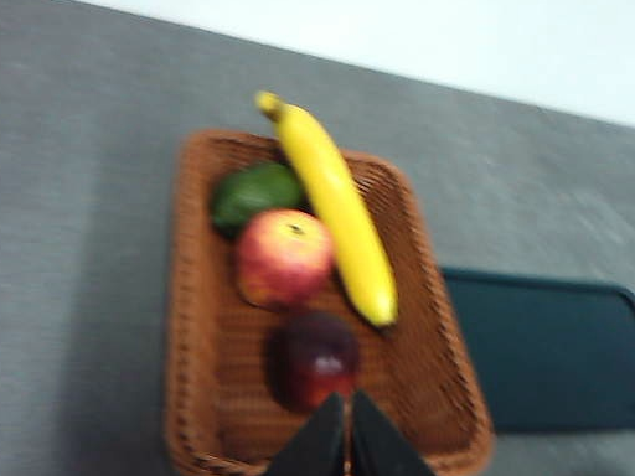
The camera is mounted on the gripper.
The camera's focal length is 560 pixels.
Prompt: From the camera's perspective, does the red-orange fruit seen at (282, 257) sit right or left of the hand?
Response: left

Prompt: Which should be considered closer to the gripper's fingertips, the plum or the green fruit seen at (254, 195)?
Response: the plum

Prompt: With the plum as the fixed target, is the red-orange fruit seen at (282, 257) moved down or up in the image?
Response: down

